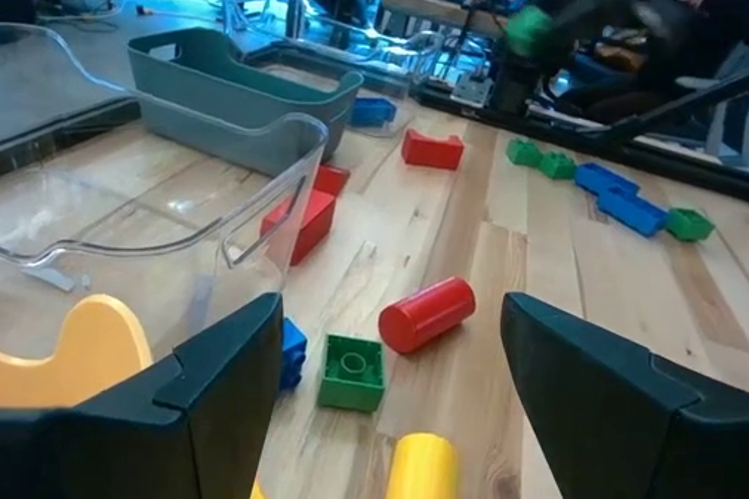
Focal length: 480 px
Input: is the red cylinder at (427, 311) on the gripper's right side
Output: Yep
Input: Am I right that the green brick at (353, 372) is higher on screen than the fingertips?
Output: Nope
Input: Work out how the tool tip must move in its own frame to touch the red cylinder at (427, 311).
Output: Right: 3.7 centimetres, down: 8.2 centimetres, forward: 15.4 centimetres
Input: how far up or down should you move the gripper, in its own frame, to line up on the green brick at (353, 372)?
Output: Down: 9.0 centimetres
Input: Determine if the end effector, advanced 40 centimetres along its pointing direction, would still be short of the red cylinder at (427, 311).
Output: Nope
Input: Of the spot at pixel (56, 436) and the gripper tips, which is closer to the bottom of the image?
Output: The spot at pixel (56, 436)
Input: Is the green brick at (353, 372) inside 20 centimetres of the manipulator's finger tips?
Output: Yep
